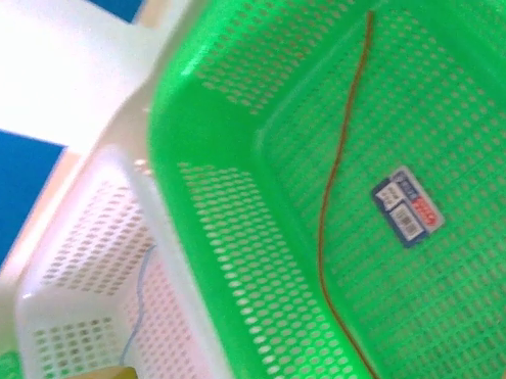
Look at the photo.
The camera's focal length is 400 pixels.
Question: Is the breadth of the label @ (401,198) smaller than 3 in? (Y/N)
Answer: Y

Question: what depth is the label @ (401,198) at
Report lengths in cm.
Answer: It's about 29.4 cm away.

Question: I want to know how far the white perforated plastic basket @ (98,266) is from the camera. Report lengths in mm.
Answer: Depth: 449 mm.

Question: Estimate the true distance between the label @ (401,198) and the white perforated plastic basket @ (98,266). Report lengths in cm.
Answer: approx 34.8 cm

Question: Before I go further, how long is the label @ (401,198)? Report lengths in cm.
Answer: Approximately 5.3 cm.

